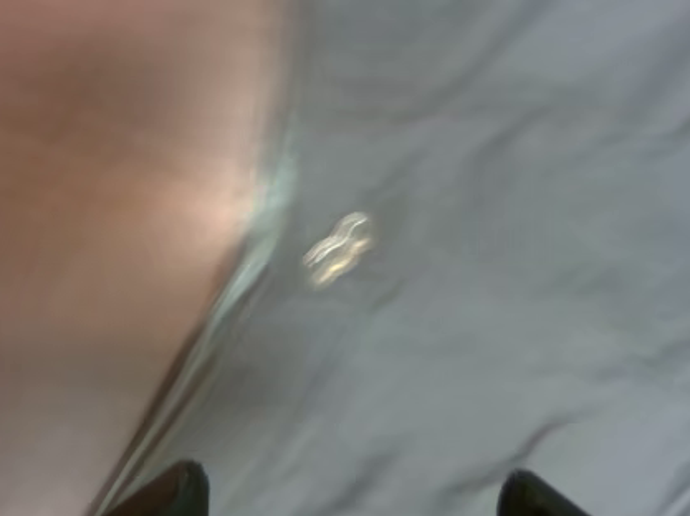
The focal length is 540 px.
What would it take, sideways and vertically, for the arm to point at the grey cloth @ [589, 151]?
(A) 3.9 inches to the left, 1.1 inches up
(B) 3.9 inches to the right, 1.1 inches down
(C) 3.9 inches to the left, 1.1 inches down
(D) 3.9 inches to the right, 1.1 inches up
(D)
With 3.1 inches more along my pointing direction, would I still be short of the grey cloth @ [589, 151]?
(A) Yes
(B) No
(A)
